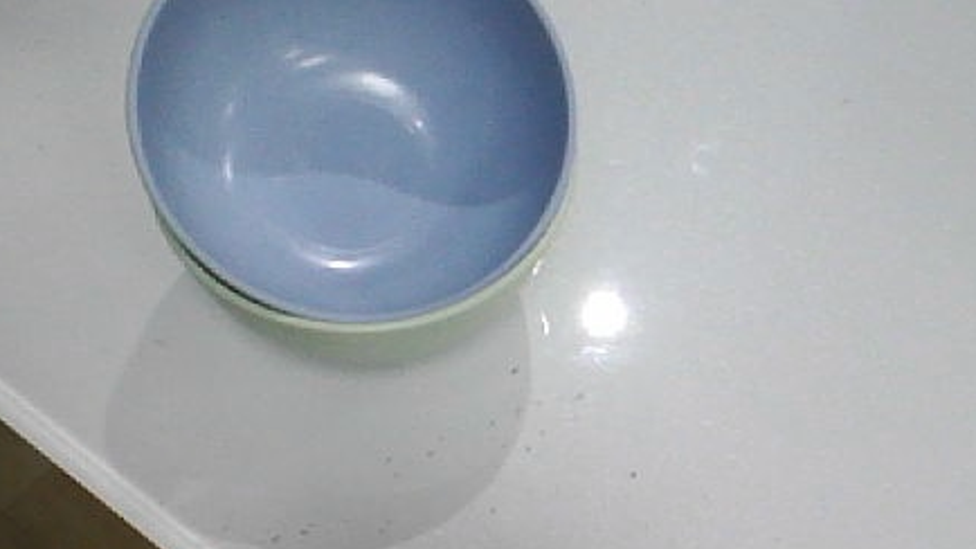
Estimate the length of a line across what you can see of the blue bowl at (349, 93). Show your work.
Physical span ≈ 13.2 cm
Opposite edges: (129, 113), (570, 113)
Apparent span = 570 - 129 = 441 px
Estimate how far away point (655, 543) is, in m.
0.344
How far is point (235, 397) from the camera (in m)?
0.371
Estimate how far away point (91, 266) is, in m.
0.397
